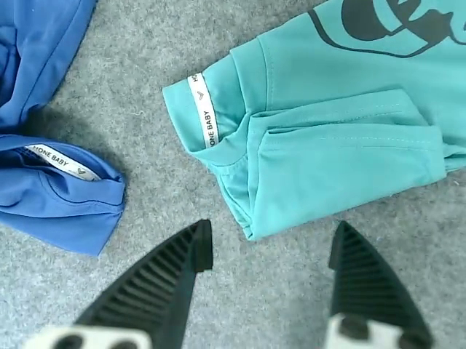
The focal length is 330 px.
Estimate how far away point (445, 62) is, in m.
0.211
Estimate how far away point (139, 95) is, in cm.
22.9
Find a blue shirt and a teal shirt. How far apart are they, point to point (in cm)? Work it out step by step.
Blue shirt: at (54, 200), depth ≈ 22.1 cm
Teal shirt: at (335, 139), depth ≈ 21.3 cm
Difference in the image plane ≈ 18.9 cm
Depth difference = 22.1 - 21.3 = 0.8 cm
Straight-line distance = √(difference in the image plane² + depth difference²) = √(18.9² + 0.8²) = 18.9 cm
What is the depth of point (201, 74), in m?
0.206
